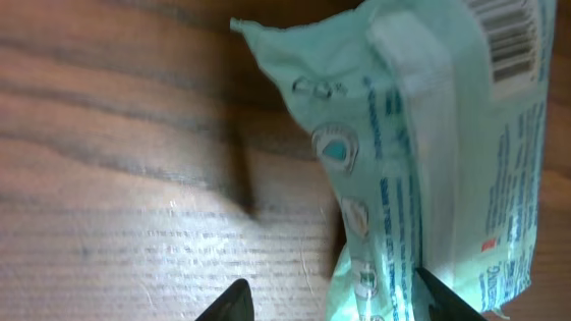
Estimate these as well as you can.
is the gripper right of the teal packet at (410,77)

no

